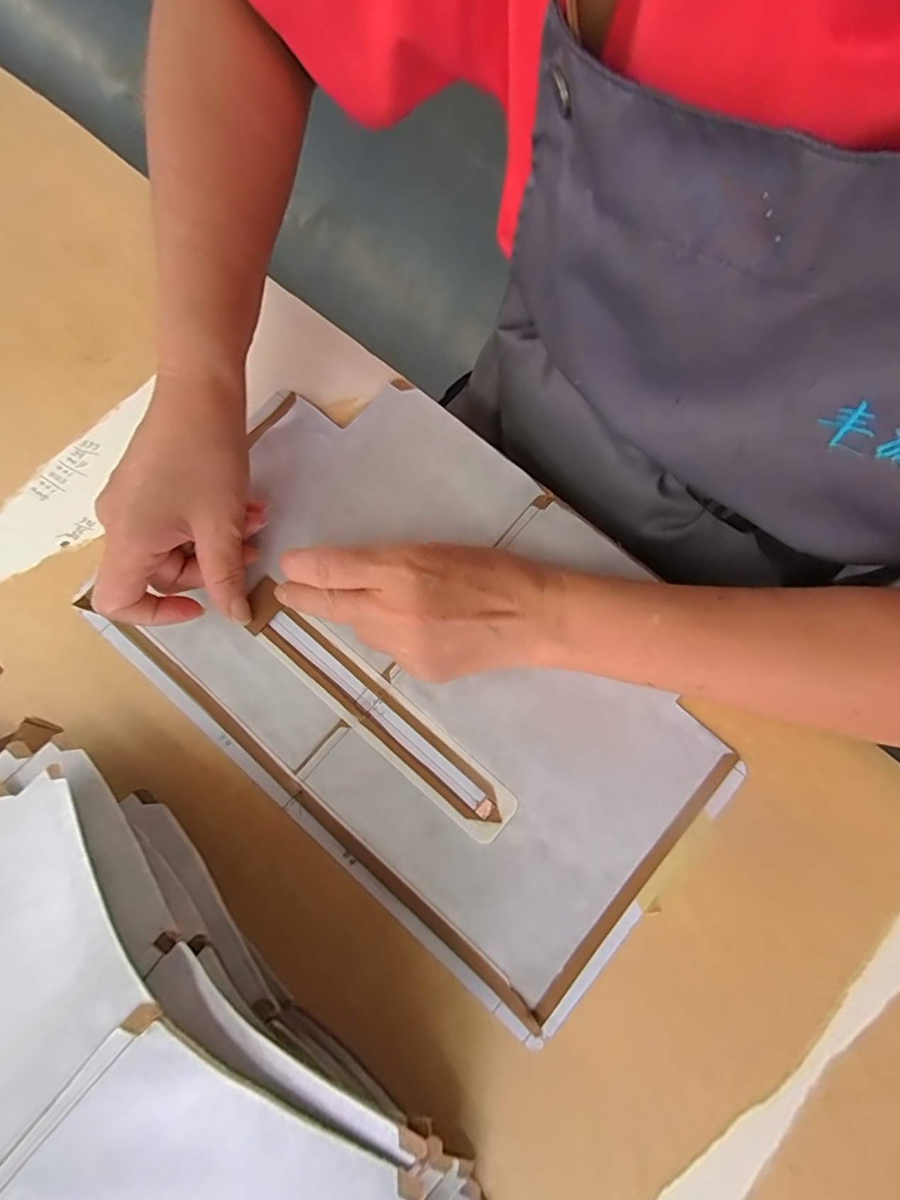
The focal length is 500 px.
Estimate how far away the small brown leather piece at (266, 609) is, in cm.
30.8
